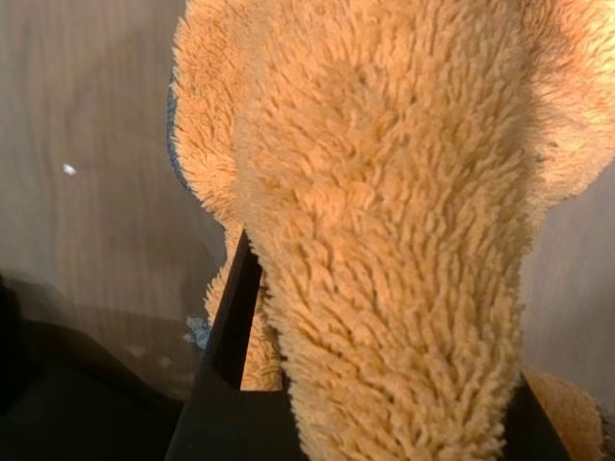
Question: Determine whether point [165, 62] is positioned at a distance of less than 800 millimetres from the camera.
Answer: yes

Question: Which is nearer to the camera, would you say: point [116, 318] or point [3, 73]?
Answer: point [3, 73]

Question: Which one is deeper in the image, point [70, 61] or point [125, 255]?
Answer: point [125, 255]

